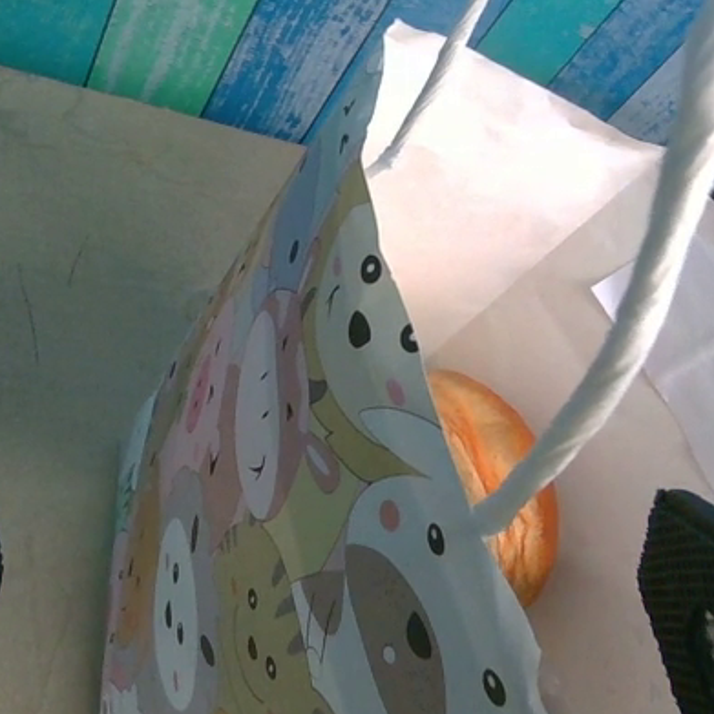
> Please report the distance between the fingertips and the round orange bun.
6.4 in away.
> Please report the distance between the fingertips and the bag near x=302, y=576.
2.0 in away.
